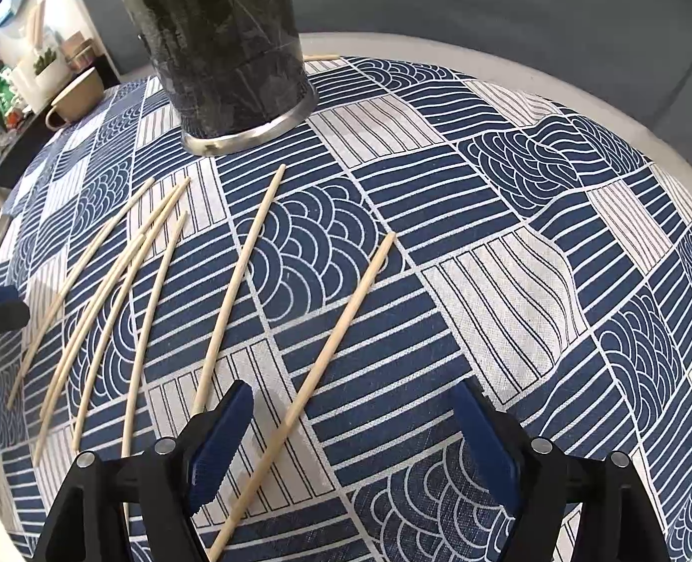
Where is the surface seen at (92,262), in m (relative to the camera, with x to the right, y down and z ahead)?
(-0.183, -0.017, 0.166)

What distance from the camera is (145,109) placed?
268 millimetres

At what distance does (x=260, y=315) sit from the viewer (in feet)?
0.454

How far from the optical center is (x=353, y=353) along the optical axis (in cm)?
12.7

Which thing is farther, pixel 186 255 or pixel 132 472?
pixel 186 255

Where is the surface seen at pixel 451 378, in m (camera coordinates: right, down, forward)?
(0.044, 0.040, 0.119)

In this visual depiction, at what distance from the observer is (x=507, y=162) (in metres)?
0.174

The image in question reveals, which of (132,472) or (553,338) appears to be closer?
(132,472)

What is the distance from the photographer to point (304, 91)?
0.662ft

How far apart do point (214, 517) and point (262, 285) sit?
0.114 meters

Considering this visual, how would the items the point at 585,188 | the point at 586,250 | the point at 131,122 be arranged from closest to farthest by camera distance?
the point at 586,250 → the point at 585,188 → the point at 131,122

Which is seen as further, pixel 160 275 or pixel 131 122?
pixel 131 122

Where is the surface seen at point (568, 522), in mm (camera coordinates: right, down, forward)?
(104, 109, 79)

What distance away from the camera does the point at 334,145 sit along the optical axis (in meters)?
0.188

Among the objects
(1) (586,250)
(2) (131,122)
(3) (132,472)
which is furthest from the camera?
(2) (131,122)

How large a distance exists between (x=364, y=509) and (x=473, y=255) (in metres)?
0.127

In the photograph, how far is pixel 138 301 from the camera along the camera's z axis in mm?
148

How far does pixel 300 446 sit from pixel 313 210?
0.386ft

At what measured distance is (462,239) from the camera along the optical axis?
149 mm

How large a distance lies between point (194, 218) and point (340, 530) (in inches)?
7.17

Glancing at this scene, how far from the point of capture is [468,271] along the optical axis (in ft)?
0.462

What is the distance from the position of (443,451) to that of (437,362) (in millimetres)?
38

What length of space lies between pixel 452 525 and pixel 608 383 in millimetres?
105
